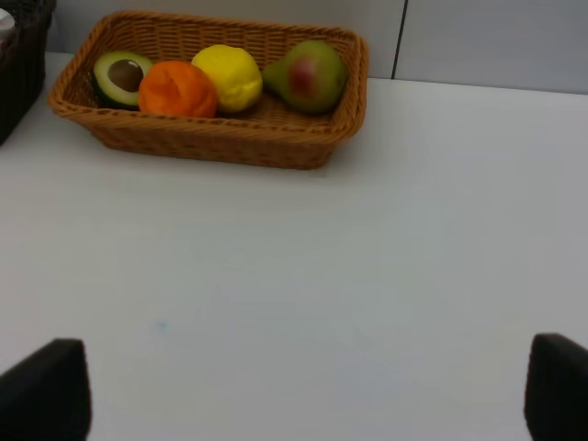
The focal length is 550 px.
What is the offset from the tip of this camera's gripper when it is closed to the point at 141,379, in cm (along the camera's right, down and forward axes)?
(-10.7, 7.5, 25.7)

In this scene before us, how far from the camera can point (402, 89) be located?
638 millimetres

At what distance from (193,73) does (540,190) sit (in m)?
0.342

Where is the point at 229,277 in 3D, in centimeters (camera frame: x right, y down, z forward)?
(-5.0, 4.2, 44.1)

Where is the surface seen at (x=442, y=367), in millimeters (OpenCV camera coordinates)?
(105, 99, 387)

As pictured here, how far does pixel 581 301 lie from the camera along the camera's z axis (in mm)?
428

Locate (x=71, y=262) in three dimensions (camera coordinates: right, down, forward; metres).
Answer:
(-0.178, 0.031, 0.450)

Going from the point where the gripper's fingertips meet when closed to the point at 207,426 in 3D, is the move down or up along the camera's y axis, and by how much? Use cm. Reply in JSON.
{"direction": "down", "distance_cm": 9.8}

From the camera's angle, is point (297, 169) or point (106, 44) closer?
point (297, 169)

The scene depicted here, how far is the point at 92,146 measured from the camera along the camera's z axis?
1.820 feet

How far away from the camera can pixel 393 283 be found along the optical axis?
43.9cm

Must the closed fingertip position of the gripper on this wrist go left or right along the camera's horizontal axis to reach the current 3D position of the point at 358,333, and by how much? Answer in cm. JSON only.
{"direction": "right", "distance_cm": 4.4}

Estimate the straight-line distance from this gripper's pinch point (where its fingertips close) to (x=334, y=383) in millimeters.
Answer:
270

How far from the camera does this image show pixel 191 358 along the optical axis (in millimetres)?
389

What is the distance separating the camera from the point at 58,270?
44.3 centimetres

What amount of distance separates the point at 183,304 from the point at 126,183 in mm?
155

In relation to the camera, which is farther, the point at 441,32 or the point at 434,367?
the point at 441,32

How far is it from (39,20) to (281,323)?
0.387 m

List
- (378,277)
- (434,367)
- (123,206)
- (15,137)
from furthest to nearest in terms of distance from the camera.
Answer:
(15,137)
(123,206)
(378,277)
(434,367)

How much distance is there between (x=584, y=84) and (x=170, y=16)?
1.536 feet

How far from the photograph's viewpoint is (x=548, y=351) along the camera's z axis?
4.36 inches

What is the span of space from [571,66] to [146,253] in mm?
496

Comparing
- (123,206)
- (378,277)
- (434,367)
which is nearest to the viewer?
(434,367)

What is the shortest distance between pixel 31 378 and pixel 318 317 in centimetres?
32.7

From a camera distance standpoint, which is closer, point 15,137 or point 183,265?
point 183,265

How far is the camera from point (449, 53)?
621 millimetres

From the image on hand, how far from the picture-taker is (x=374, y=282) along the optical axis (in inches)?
17.29
